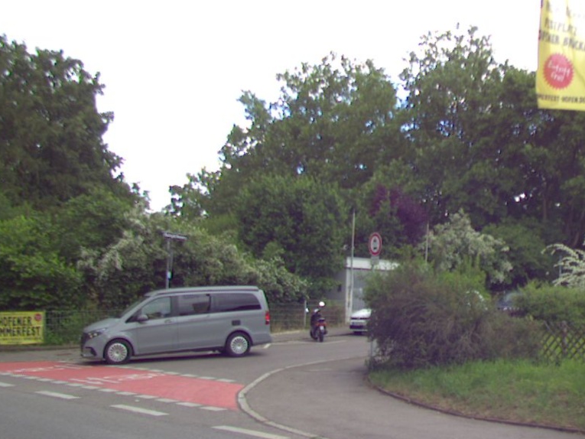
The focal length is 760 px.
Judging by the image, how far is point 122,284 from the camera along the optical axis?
1021 inches

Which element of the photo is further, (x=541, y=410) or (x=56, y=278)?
(x=56, y=278)

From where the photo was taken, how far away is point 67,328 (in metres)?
25.8

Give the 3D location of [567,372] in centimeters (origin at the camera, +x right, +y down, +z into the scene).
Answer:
(450, 242, 1192)

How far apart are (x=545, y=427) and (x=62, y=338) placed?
19.1 meters

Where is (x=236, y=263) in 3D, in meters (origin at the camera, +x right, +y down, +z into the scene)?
(-1.94, 1.57, 27.94)

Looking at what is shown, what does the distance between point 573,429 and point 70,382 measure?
40.3 feet

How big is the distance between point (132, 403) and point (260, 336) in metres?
7.66

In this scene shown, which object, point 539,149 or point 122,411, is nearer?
point 122,411

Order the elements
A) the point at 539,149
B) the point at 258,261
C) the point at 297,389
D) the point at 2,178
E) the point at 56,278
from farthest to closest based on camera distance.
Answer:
1. the point at 539,149
2. the point at 2,178
3. the point at 258,261
4. the point at 56,278
5. the point at 297,389

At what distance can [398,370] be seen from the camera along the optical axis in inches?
621

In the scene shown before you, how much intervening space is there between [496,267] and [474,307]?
86.3ft

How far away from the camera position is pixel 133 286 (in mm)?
26123

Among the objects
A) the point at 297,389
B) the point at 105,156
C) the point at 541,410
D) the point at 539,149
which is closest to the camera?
the point at 541,410

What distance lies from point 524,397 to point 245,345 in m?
11.6

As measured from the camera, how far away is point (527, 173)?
5268 centimetres

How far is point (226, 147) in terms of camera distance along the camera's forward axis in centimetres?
7425

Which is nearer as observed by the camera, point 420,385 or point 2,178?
point 420,385

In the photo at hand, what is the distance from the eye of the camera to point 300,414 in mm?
12194

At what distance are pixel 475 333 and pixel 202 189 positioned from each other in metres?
54.2

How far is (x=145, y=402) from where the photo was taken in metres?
14.1

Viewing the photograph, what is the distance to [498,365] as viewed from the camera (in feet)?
46.5

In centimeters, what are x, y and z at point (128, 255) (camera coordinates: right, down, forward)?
(-532, 119, 2594)
